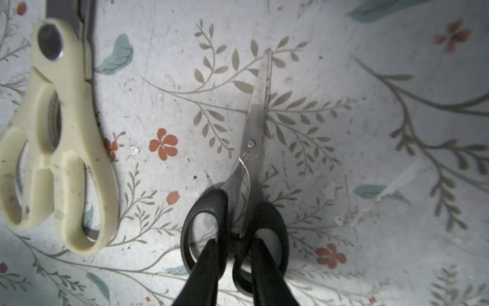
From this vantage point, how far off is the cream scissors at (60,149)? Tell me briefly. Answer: It's 3.7 in away.
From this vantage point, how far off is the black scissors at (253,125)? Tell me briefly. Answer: It's 3.3 in away.
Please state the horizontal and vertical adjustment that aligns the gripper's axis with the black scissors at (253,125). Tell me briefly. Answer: Shift 0.1 in right and 2.4 in up.
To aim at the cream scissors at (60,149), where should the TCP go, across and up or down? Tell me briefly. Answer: 4.0 in left and 1.8 in up, then it's aligned.
